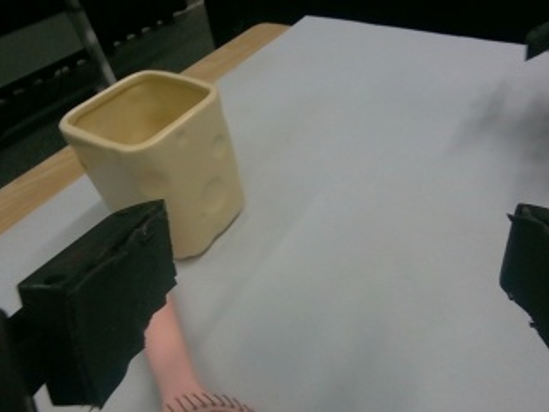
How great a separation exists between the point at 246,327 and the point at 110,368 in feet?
0.626

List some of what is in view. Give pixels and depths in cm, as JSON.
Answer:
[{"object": "handle", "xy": [168, 347], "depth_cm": 23.4}]

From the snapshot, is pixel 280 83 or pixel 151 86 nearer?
pixel 151 86

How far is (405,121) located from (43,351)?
38.6cm

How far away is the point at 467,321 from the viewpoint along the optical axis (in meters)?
0.233

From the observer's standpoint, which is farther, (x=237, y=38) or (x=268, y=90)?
(x=237, y=38)

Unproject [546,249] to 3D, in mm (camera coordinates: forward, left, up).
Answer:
(70, -55, -9)

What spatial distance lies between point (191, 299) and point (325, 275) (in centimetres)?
9.8

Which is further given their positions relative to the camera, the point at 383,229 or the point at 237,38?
the point at 237,38

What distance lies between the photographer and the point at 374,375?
0.719 feet

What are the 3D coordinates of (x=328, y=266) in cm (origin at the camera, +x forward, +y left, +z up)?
(27.6, -4.1, -4.5)

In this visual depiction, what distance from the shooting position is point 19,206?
40.0cm

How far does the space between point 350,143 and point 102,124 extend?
22.3 centimetres

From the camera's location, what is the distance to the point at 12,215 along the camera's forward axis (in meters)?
0.393

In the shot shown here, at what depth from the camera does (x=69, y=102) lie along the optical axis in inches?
71.71

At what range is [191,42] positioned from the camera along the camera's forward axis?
86.03 inches

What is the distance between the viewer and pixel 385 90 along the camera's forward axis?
1.421ft

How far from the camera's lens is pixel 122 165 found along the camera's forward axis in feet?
0.744
